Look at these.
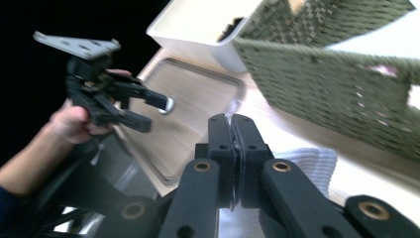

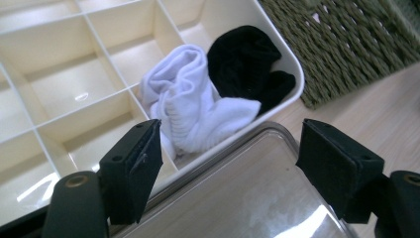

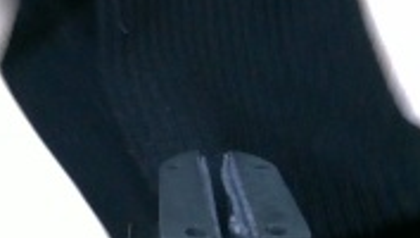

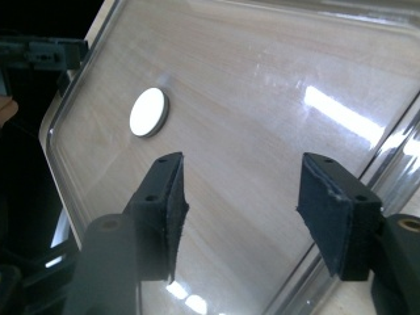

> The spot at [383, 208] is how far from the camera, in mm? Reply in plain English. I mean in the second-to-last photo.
Estimated at 94 mm.
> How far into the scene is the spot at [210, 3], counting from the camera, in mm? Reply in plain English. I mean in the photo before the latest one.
Close to 159 mm.
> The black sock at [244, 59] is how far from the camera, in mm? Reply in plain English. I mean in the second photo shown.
168 mm or so.
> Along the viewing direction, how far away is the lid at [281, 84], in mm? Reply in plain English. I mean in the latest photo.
That's 136 mm.
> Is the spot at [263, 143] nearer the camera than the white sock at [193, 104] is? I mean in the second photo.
No
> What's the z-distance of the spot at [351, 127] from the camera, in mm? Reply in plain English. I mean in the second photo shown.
That's 273 mm.
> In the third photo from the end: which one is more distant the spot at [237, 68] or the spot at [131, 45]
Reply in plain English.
My answer is the spot at [131, 45].
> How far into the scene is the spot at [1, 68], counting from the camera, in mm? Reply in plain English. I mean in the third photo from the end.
It's roughly 125 mm from the lens.
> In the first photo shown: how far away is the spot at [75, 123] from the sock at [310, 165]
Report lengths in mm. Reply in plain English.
Roughly 324 mm.
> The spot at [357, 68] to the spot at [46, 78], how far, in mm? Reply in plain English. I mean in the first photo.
Best guess: 1324 mm.
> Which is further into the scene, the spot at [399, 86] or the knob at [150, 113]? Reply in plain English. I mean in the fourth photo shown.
The knob at [150, 113] sits farther back.
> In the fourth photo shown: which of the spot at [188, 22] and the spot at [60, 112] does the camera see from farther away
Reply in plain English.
I think the spot at [60, 112].
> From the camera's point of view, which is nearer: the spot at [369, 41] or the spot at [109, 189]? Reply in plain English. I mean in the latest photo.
Closer: the spot at [369, 41]
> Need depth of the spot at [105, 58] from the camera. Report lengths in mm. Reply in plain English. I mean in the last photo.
It's about 283 mm away.
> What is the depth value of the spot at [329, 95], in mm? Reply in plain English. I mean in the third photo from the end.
Roughly 227 mm from the viewpoint.
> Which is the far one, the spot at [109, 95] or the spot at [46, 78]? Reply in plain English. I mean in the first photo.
The more distant is the spot at [46, 78].
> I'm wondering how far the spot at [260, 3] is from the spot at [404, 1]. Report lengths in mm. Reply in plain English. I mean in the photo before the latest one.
About 41 mm apart.
